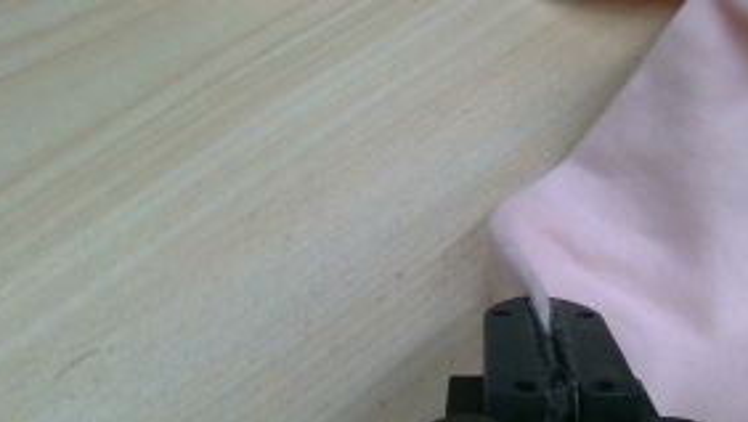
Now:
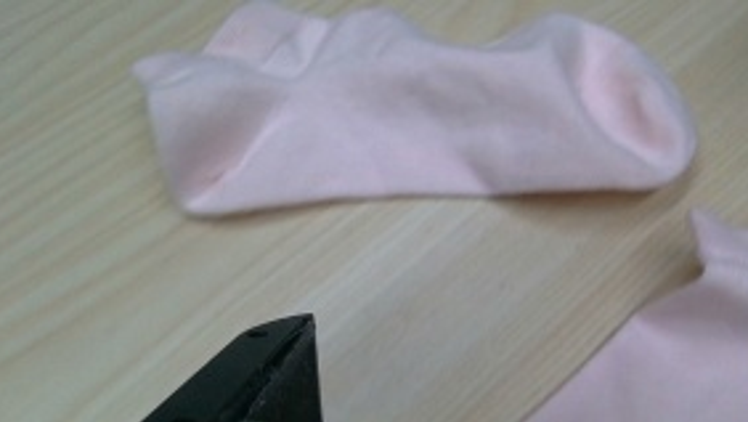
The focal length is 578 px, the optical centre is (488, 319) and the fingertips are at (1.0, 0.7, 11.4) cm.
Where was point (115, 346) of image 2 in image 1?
[70, 108]
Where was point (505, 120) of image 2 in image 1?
out of view
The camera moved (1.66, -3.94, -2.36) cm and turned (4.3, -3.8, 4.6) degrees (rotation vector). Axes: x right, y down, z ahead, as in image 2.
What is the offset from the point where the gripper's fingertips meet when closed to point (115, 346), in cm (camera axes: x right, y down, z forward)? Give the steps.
Match in image 1: (70, 108)
Lens distortion: small
Corrected for the turn = (70, 108) rotated by (-4.3, 3.8, -4.6) degrees = (121, 194)
Parallax in y = 194 - 346 = -152 px
Pixels from centre = 194 - 319 = -125 px
Depth = (focal length * move down - pixels from centre * move ahead) / parallax = (578 * (-3.94) - (-125) * (-2.36)) / (-152) = (-2277.32 - 295) / (-152) = -2572.32 / (-152) = 16.9 cm
Right of the camera = (x - centre x) * depth / focal length = (115 - 488) * 16.9 / 578 = -10.9 cm
Down from the camera = (y - centre y) * depth / focal length = (346 - 319) * 16.9 / 578 = 0.8 cm
Offset = (right, down, depth) - fingertips = (-10.9, 0.8, 16.9) - (1.0, 0.7, 11.4) = (-11.9, 0.1, 5.5) cm
If I closed now, would that point be between the fingertips? no
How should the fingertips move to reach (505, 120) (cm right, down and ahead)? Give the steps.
Match in image 1: out of view, so can't triangulate
Depth by eye ≈ 18.3 cm
Right of the camera = (x - centre x) * depth / focal length = (505 - 488) * 18.3 / 578 = 0.5 cm
Down from the camera = (y - centre y) * depth / focal length = (120 - 319) * 18.3 / 578 = -6.3 cm
Offset = (right, down, depth) - fingertips = (0.5, -6.3, 18.3) - (1.0, 0.7, 11.4) = (-0.5, -7.0, 6.9) cm
If I closed now, would that point be between the fingertips? no
